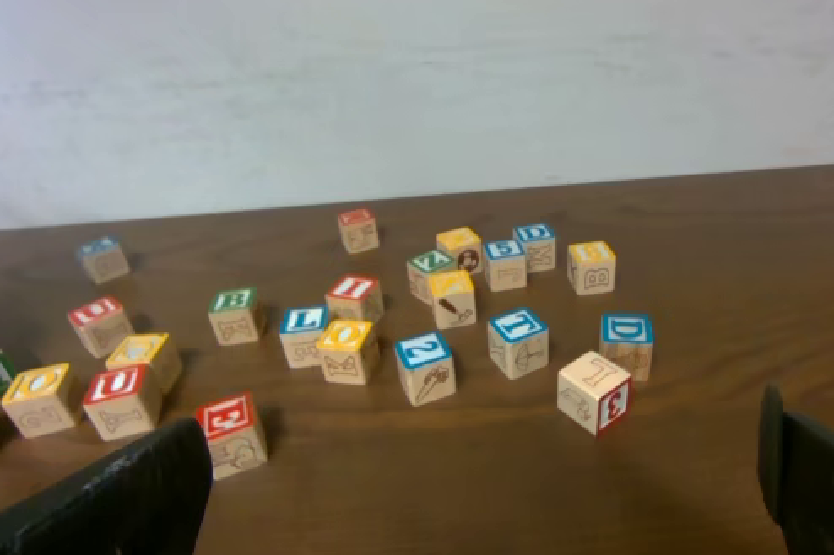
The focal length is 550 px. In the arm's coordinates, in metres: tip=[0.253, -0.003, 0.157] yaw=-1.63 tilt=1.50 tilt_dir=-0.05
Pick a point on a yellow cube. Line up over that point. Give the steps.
Yellow cube: at (39, 397)
Going straight down, the gripper lands: below the picture
Error right in the picture ≈ -0.275 m
Error up in the picture ≈ 0.178 m
Picture right, in the arm's axes = (cos(yaw), sin(yaw)) = (cos(-1.63), sin(-1.63)) = (-0.059, -0.998)
Picture up, in the arm's axes = (-sin(yaw), cos(yaw)) = (0.998, -0.059)
Move = error right × picture right + error up × picture up = -0.275 × (-0.059, -0.998) + 0.178 × (0.998, -0.059) = (0.194, 0.264) m
Goal = tip + move = (0.253, -0.003) + (0.194, 0.264) = (0.447, 0.261) m
Length of the move = √(0.194² + 0.264²) = 0.328 m
Lined up to begin with (within 0.02 m)? 0.328 ≥ 0.02, so no
